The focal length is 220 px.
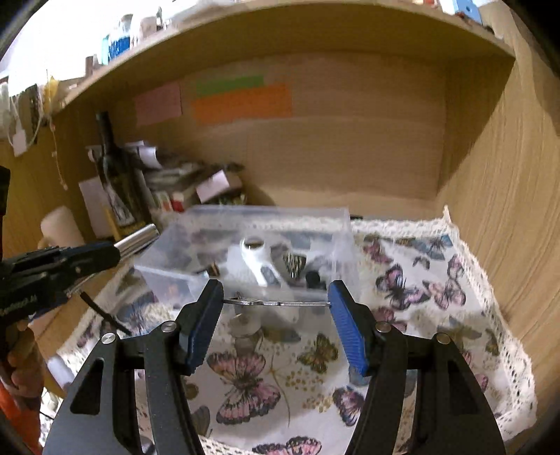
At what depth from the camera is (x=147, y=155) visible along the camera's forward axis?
1.097ft

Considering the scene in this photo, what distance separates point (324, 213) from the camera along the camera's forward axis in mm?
308

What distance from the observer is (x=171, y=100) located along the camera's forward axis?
0.381 metres

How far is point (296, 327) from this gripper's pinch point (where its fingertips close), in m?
0.125

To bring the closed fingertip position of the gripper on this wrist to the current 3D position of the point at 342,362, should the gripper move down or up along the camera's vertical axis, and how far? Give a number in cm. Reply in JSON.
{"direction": "down", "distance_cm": 9.7}

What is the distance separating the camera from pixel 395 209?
41.8 centimetres

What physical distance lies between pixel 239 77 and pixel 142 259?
0.364 meters

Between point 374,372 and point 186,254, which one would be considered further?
point 186,254

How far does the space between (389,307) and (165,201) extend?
425 mm

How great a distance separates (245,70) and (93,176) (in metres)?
0.424

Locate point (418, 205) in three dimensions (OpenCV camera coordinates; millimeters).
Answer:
(316, -58, 397)

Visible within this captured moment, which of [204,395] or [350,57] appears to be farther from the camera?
[350,57]

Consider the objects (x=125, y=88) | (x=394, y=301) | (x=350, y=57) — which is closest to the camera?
(x=394, y=301)

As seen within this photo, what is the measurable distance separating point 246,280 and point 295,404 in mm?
183

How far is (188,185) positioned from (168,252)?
0.519 feet

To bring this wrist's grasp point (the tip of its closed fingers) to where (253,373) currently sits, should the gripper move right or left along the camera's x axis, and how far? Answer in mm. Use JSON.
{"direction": "left", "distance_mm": 22}

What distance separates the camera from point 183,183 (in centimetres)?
37.7

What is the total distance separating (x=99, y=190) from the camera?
1.186 feet

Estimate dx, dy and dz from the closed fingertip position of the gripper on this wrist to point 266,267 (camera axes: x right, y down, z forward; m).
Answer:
(-0.012, 0.010, 0.153)

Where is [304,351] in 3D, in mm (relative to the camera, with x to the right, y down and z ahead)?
(31, 125, 201)

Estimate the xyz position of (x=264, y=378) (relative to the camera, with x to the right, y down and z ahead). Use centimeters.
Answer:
(-1.0, 14.5, 17.9)

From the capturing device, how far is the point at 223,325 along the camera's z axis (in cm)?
23.6

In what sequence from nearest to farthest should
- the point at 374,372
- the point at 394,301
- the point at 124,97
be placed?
the point at 374,372
the point at 394,301
the point at 124,97

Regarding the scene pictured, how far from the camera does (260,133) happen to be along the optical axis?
39.8cm

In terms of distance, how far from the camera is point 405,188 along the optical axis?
38.7 centimetres

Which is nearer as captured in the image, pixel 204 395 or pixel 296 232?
pixel 204 395

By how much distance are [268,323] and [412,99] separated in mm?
446
